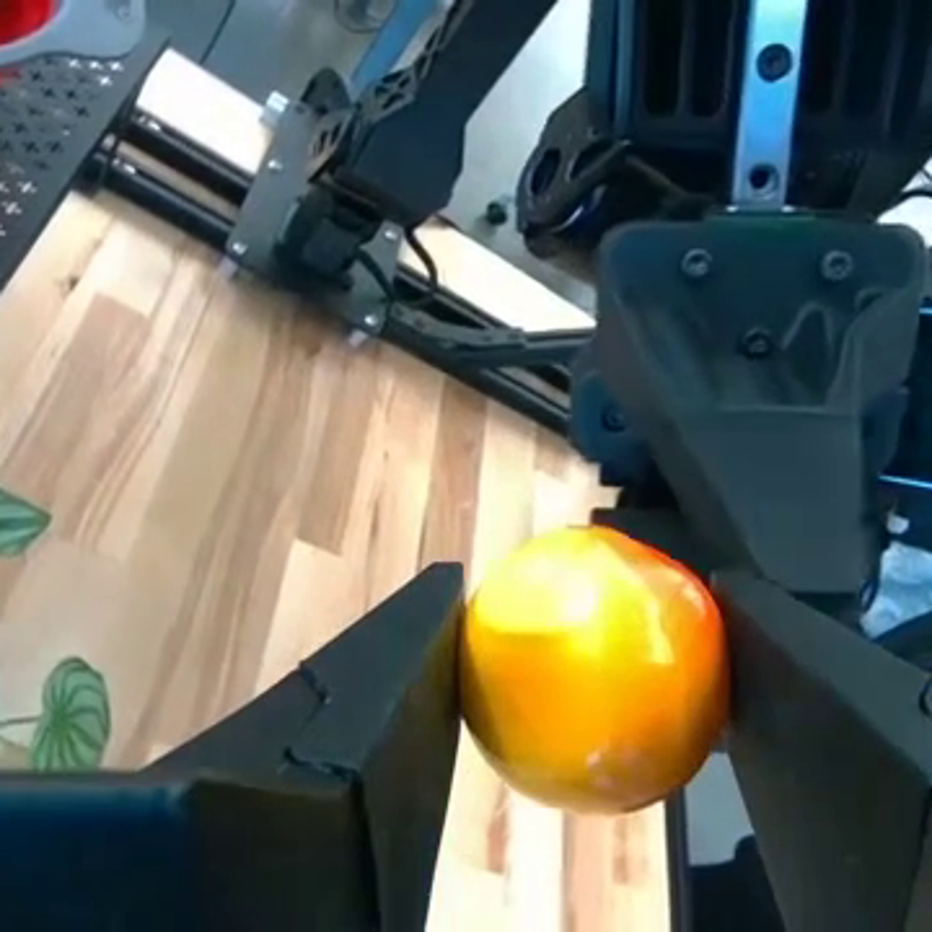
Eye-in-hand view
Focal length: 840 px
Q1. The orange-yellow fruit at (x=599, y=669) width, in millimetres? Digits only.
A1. 29

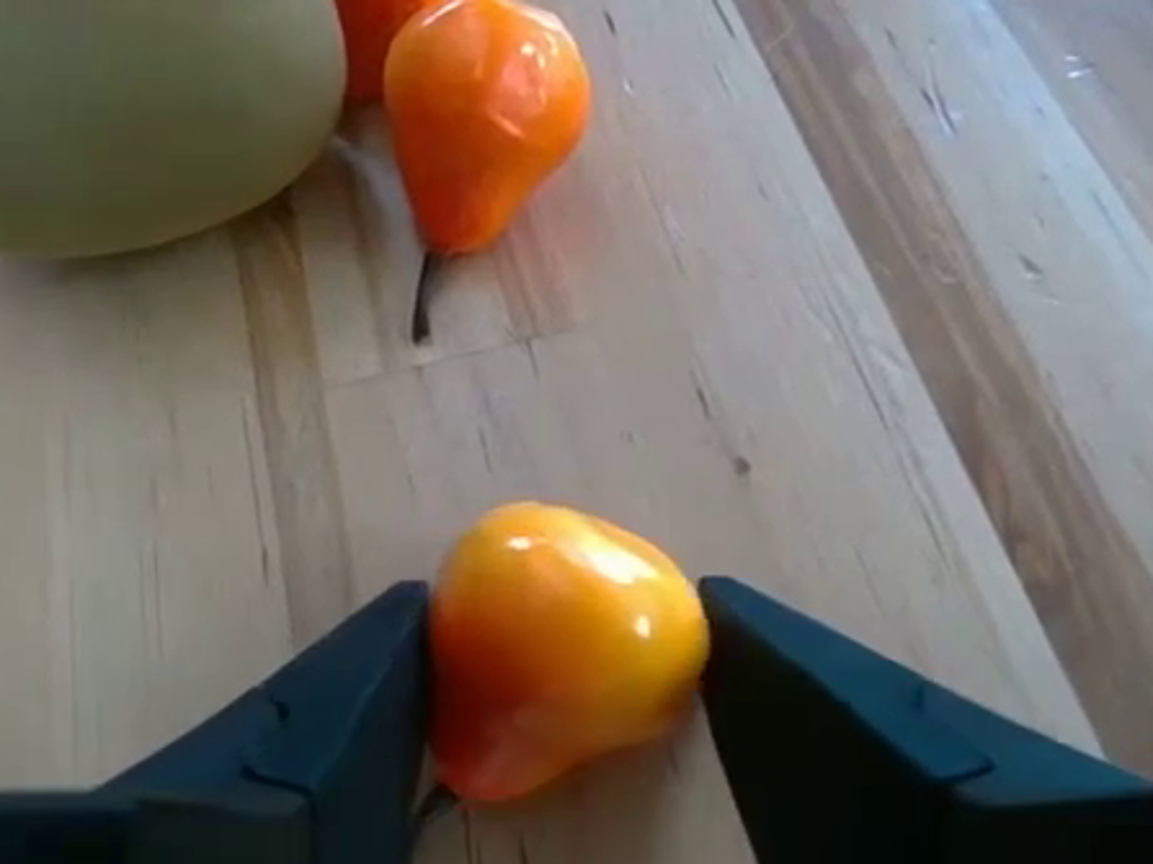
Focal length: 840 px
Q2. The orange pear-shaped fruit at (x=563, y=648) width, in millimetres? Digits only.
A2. 30

